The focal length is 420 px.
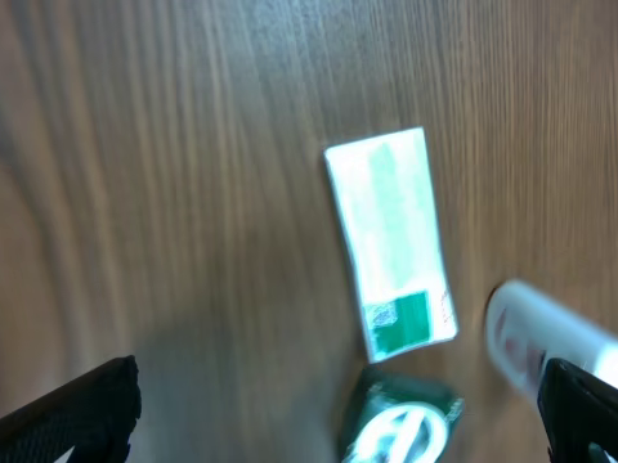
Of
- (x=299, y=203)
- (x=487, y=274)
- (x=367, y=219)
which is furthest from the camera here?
(x=487, y=274)

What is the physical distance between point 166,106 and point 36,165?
7.1cm

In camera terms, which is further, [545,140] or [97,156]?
[545,140]

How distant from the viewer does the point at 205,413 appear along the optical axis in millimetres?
260

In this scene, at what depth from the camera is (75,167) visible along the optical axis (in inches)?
8.74

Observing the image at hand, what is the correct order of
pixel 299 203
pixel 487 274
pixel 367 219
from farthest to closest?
pixel 487 274
pixel 299 203
pixel 367 219

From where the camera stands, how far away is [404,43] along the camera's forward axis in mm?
224

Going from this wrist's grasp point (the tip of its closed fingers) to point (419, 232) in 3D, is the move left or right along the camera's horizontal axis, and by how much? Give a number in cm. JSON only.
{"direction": "right", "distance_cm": 5.2}

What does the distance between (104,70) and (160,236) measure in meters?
0.087

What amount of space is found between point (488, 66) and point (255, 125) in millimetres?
136

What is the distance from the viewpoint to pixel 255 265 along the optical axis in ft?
0.796

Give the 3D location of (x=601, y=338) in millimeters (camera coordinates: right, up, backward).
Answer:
(134, -49, -179)

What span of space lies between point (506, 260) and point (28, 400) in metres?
0.295

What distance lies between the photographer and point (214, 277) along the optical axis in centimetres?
24.2

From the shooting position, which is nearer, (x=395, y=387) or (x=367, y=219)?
(x=367, y=219)

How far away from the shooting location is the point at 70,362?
0.801ft

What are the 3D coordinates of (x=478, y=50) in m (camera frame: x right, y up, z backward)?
(0.096, 0.102, -0.228)

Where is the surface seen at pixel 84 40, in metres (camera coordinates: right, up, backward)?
(-0.108, 0.093, -0.210)

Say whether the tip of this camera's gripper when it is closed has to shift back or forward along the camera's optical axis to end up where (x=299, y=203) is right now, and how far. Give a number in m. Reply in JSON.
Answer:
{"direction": "forward", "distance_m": 0.142}

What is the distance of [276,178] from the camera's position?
23.3 centimetres

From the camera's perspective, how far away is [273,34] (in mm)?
217

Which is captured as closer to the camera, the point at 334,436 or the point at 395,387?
the point at 395,387

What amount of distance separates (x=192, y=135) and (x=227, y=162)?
22 millimetres

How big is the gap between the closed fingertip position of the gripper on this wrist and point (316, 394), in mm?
183

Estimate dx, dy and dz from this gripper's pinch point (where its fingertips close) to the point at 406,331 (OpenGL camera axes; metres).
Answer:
(0.048, -0.022, -0.134)

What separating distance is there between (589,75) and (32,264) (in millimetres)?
333

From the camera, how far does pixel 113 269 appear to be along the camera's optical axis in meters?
0.235
